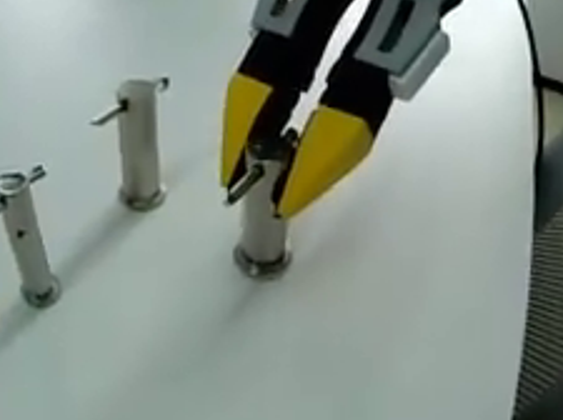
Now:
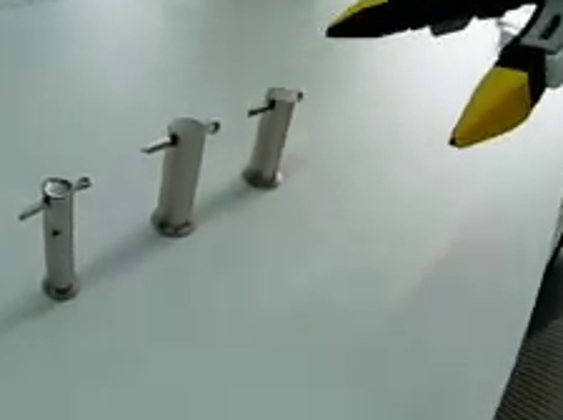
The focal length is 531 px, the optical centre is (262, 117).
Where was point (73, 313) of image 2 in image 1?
[57, 316]
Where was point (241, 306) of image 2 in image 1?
[229, 266]
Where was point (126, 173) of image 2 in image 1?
[79, 155]
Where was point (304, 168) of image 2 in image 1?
hidden
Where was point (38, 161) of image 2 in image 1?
out of view
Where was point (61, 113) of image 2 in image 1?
[0, 110]
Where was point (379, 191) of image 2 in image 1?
hidden
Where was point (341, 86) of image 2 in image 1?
hidden
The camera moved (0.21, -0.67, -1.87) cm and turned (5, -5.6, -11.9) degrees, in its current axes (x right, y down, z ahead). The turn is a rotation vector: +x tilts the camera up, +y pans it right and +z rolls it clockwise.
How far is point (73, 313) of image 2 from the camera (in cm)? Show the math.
Same point in image 1: (57, 316)
Lens distortion: too large to triangulate
Depth ≈ 22.5 cm
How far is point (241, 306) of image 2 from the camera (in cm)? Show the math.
Same point in image 1: (229, 266)
Lens distortion: too large to triangulate
Depth ≈ 25.6 cm
